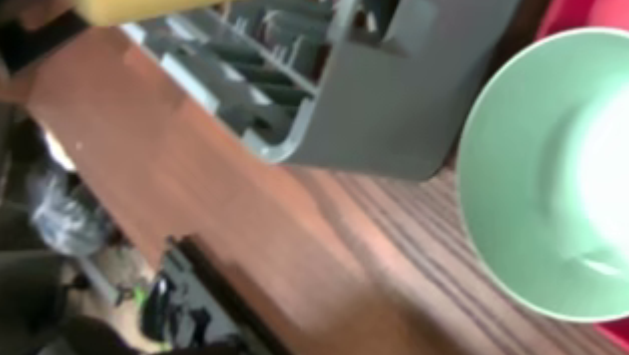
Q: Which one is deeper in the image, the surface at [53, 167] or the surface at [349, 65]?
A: The surface at [53, 167].
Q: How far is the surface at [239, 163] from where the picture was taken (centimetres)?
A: Around 51.6 cm.
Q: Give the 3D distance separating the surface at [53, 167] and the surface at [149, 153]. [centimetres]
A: Around 192.0 cm.
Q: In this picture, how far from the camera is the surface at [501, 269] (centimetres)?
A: Around 27.9 cm.
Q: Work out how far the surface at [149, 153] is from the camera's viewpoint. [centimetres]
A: Around 62.3 cm.
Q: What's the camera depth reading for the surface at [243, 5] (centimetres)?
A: Around 48.0 cm.
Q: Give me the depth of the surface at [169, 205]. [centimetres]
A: Around 59.5 cm.
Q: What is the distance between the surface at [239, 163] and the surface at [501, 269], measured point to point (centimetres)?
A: Around 27.9 cm.
